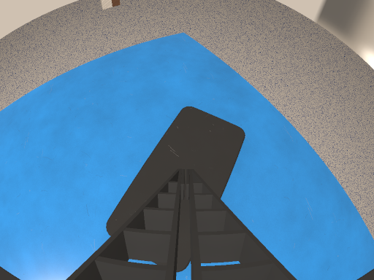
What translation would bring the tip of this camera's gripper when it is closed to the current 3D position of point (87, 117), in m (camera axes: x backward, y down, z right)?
(-0.053, -0.054, -0.115)

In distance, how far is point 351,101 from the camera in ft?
4.374

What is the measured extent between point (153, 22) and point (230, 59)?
1.025 m

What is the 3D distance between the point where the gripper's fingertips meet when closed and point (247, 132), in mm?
94

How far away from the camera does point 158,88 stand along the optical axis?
0.726ft

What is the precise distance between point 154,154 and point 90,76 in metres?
0.166

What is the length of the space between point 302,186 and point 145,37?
1.785m

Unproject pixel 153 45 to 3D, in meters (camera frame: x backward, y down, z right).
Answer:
(-0.279, -0.162, -0.058)

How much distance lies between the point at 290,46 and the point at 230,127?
2236mm

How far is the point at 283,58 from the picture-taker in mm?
1540

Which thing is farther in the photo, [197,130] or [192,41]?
[192,41]

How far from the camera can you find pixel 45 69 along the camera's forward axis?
126.1 centimetres

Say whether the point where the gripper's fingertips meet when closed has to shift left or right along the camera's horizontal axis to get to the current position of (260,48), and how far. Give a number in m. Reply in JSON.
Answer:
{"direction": "right", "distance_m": 0.737}

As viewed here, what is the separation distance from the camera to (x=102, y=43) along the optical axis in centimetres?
146.2

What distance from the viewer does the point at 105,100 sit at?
206 mm

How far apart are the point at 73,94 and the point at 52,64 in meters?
1.683

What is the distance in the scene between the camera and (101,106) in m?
0.201

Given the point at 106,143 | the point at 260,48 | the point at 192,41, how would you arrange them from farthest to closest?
the point at 260,48 > the point at 192,41 > the point at 106,143

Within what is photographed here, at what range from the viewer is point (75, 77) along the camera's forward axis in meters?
0.229

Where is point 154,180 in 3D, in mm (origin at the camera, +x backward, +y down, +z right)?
(-151, 34, -27)

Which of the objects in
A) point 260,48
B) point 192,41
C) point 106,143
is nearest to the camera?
point 106,143

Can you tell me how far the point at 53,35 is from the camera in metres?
1.666

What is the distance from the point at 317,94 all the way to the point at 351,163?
0.671 meters

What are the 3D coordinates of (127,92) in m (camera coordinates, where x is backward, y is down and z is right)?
(-0.215, -0.060, -0.074)

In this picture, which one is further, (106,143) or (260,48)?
(260,48)
